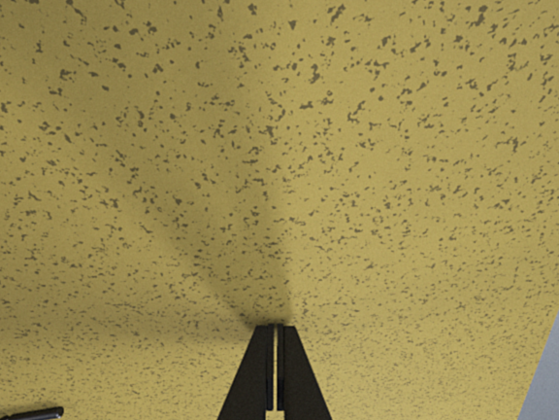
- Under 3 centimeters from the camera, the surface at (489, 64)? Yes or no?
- no
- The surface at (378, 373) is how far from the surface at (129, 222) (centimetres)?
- about 12.7 centimeters
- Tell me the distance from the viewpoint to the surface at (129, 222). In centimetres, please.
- about 8.0 centimeters
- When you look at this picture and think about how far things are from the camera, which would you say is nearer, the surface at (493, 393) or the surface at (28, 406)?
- the surface at (28, 406)
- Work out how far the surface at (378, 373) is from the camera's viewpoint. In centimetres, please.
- about 15.3 centimeters
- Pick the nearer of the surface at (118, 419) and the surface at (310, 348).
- the surface at (310, 348)
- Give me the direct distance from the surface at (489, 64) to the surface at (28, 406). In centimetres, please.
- about 20.3 centimeters
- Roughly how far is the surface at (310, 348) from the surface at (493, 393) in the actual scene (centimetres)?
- about 11.9 centimeters
